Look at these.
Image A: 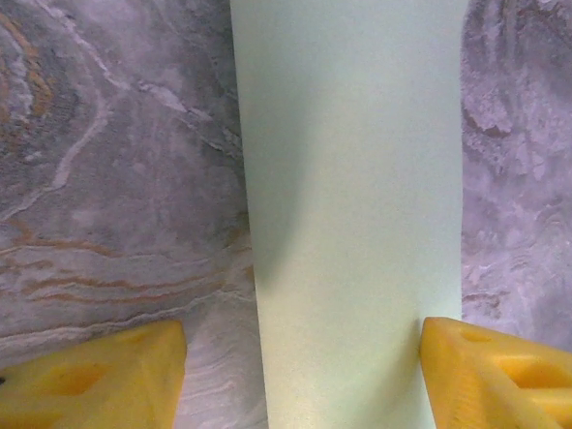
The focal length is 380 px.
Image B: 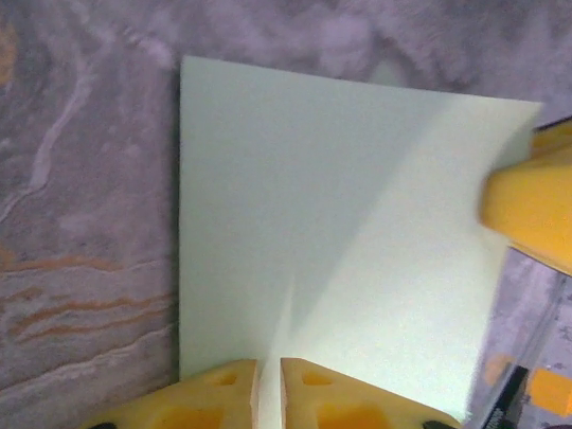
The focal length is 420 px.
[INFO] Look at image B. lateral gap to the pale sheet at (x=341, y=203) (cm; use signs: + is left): -1.8
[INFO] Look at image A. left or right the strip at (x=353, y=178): right
